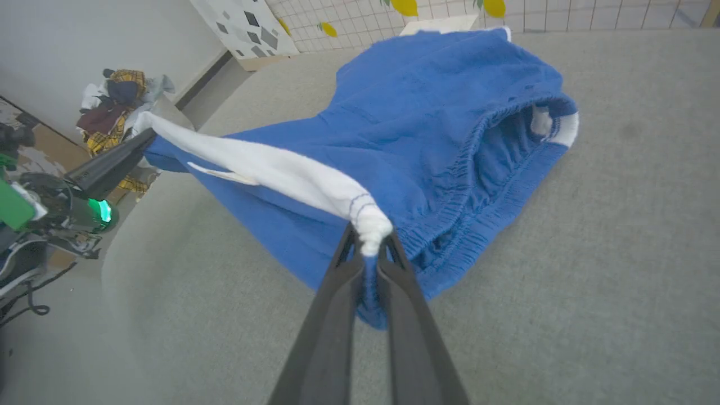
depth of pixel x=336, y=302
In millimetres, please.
68

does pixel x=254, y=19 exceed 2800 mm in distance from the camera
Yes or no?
No.

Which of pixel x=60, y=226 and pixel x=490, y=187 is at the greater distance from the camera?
pixel x=60, y=226

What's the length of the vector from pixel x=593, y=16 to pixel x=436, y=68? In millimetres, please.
637

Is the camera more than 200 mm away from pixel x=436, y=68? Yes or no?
Yes.

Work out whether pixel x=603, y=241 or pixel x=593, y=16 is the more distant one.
pixel x=593, y=16

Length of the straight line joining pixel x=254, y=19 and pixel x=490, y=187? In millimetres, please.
1365

